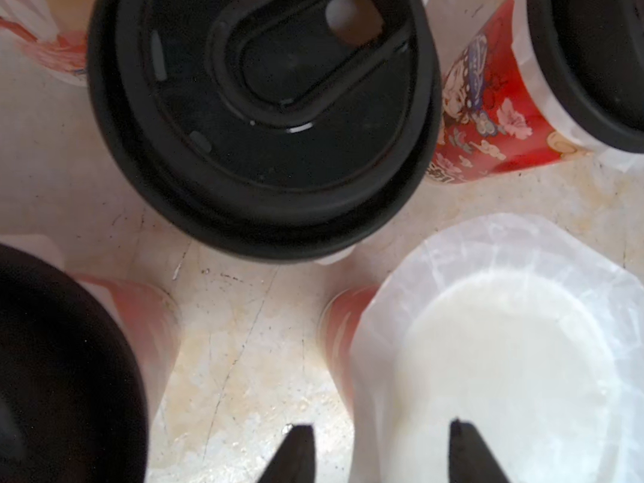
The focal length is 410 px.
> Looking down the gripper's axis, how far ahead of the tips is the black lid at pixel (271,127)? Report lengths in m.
0.028 m.
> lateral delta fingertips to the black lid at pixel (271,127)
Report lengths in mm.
24 mm to the left.
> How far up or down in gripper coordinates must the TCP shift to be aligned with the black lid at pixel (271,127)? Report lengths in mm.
64 mm up.
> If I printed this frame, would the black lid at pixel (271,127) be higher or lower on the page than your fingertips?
Higher.
